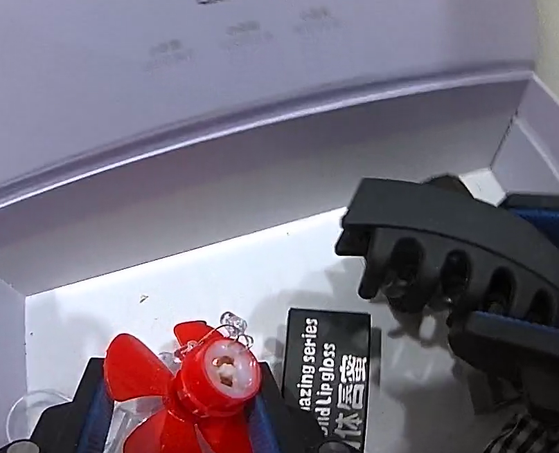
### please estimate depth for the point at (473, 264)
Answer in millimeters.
about 102mm

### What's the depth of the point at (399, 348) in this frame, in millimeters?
about 137mm

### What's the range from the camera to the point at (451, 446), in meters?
about 0.119m

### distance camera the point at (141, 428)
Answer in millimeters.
about 96mm

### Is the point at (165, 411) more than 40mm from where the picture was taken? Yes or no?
yes

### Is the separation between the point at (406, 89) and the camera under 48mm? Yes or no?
no

